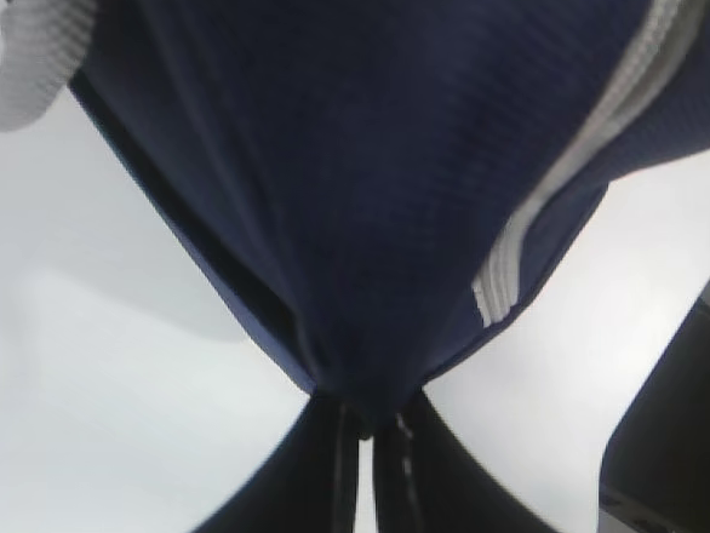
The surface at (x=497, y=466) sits 30.3 centimetres from the camera.
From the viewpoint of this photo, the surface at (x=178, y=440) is 28.9 centimetres away.
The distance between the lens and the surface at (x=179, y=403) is 28.8 centimetres.
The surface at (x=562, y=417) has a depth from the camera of 30.4 centimetres.
